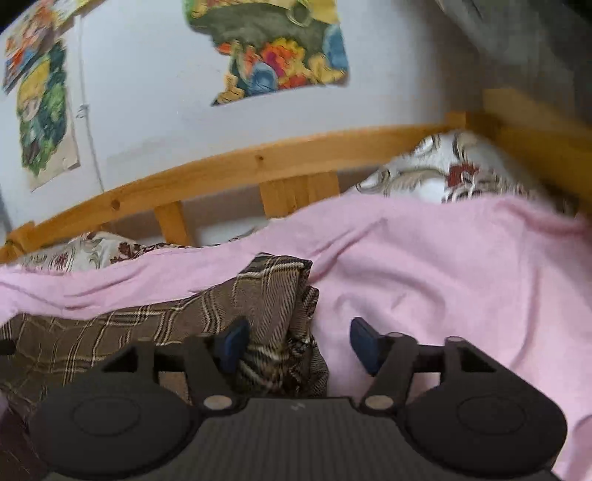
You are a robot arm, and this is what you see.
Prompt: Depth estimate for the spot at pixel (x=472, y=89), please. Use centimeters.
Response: The camera is 36.0 centimeters from the spot at pixel (x=472, y=89).

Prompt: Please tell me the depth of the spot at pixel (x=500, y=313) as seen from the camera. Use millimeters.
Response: The camera is 146 millimeters from the spot at pixel (x=500, y=313).

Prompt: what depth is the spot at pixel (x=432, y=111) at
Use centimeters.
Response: Roughly 39.3 centimeters.

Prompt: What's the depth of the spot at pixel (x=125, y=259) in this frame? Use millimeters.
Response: It's 424 millimeters away.

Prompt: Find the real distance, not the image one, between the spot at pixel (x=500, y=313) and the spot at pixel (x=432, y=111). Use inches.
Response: Looks like 15.7 inches.

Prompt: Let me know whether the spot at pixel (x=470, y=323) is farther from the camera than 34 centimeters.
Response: No.

